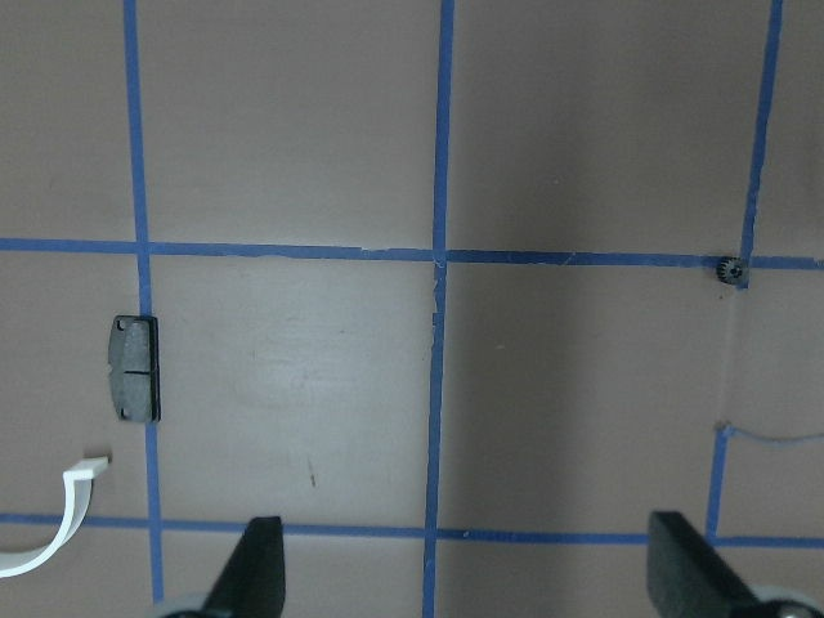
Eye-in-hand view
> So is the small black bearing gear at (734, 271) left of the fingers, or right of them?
Right.
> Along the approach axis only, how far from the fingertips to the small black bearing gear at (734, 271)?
About 318 millimeters.
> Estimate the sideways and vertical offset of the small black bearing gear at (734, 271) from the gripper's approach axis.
Right: 235 millimeters and up: 54 millimeters.
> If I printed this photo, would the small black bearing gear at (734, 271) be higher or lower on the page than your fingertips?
Higher.
